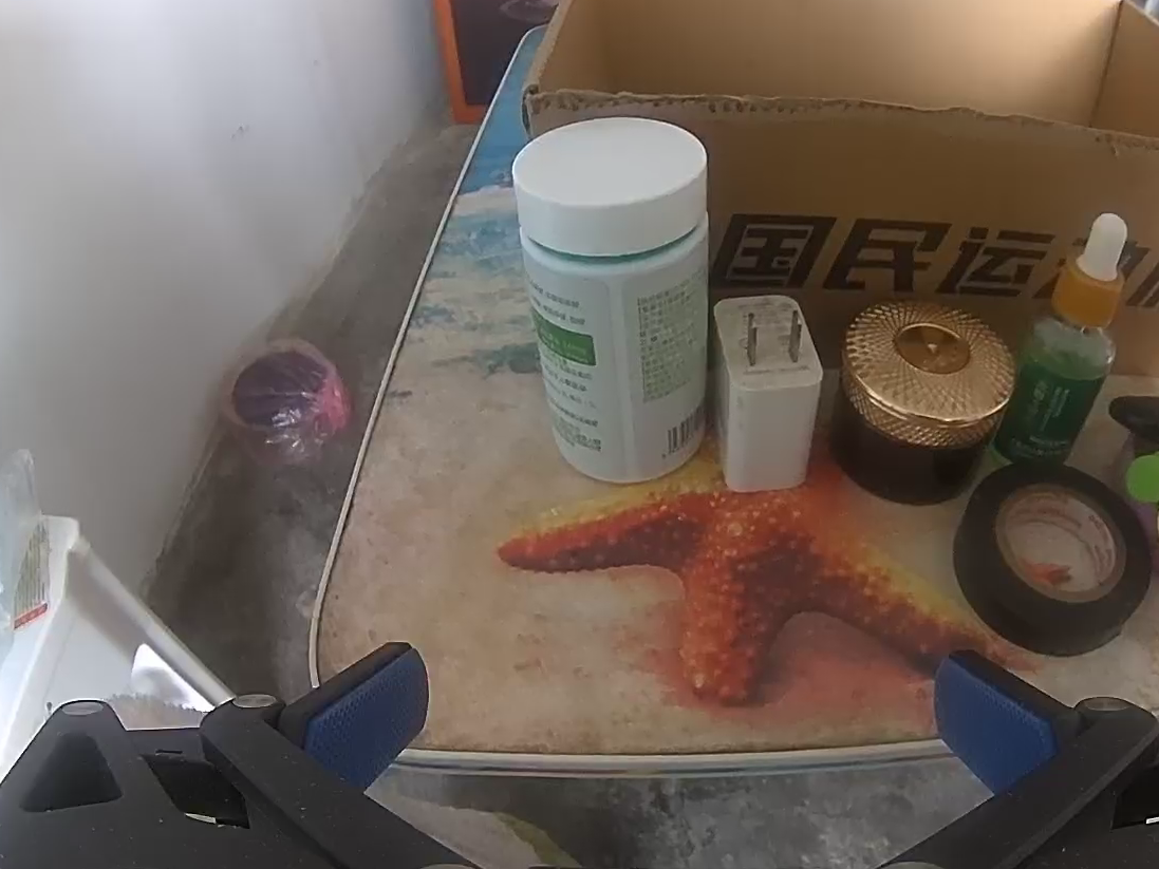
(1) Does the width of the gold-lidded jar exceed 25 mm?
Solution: Yes
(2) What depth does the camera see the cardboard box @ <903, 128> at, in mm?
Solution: 206
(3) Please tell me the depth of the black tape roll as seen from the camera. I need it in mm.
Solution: 232
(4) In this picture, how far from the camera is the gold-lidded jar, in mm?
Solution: 223
